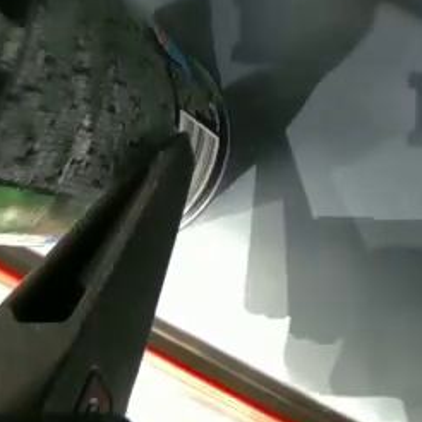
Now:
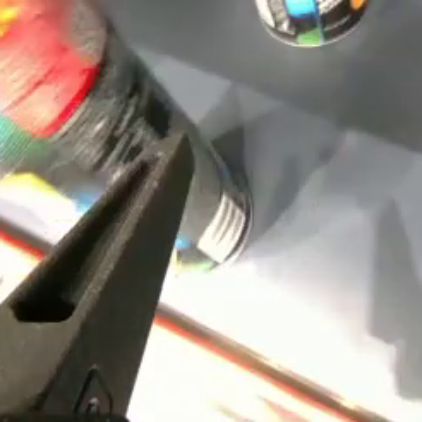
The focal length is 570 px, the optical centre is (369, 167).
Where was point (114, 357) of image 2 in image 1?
on the gripper
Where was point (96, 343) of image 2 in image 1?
on the gripper
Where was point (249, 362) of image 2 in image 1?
[191, 355]
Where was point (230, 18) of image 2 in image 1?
out of view
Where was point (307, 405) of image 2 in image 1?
out of view
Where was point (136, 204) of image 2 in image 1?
on the gripper
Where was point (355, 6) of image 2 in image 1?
out of view
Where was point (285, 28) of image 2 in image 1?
out of view
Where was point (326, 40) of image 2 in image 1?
out of view
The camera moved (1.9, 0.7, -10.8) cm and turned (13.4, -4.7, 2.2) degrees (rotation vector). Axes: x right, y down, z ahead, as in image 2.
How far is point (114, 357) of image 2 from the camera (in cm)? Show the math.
In image 1: it moves with the camera, so can't triangulate
Depth ≈ 8.4 cm
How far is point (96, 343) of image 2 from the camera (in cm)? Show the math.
In image 1: it moves with the camera, so can't triangulate
Depth ≈ 7.8 cm
